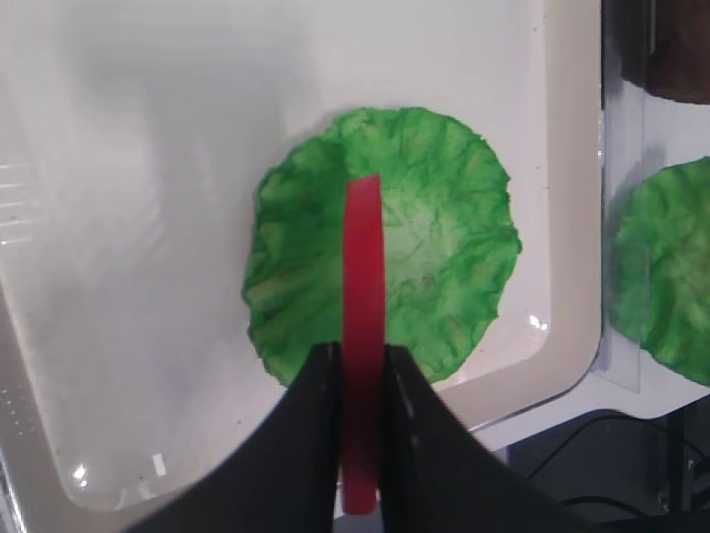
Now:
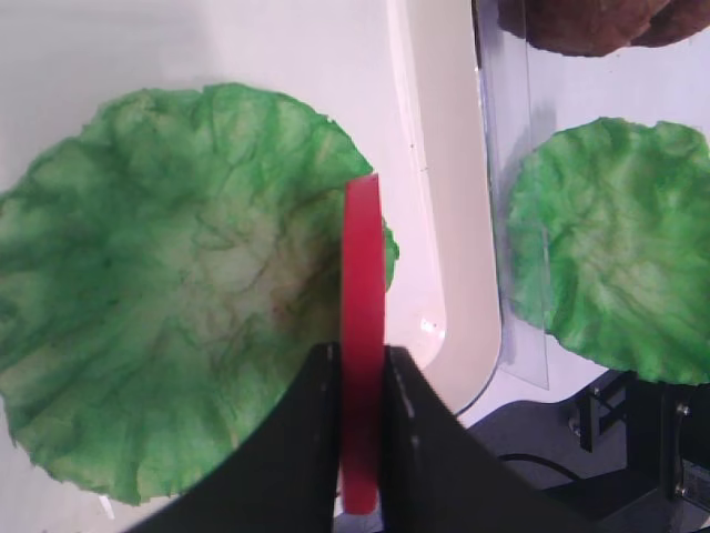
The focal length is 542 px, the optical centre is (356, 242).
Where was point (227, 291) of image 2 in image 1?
[392, 258]
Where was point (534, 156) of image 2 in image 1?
[642, 186]
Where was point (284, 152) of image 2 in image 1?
[446, 160]
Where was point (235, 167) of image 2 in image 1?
[411, 167]
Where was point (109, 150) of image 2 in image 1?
[336, 146]
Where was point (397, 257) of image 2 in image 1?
[520, 251]
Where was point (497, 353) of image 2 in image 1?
[593, 354]
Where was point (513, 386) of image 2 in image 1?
[604, 390]
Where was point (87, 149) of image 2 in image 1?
[324, 144]
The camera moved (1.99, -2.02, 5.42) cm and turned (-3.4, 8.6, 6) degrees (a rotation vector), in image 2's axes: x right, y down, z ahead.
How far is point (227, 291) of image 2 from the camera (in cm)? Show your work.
Same point in image 1: (392, 258)
Lens distortion: small
Without the rotation = (392, 258) rotated by (3.4, -8.6, -6) degrees = (310, 226)
Shift in x = 310 - 227 = 83 px
Pixels from centre = 310 - 356 = -46 px
Depth = (focal length * move right - pixels from centre * move ahead) / shift = (542 * 1.99 - (-46) * 5.42) / 83 = (1078.58 - (-249.32)) / 83 = 1327.9 / 83 = 16.0 cm
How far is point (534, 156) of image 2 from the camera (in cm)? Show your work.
Same point in image 1: (642, 186)
Lens distortion: small
Without the rotation = (642, 186) rotated by (3.4, -8.6, -6) degrees = (539, 134)
Shift in y = 134 - 156 = -22 px
Pixels from centre = 134 - 242 = -108 px
Depth = (focal length * move down - pixels from centre * move ahead) / shift = (542 * (-2.02) - (-108) * 5.42) / (-22) = (-1094.84 - (-585.36)) / (-22) = -509.48 / (-22) = 23.2 cm
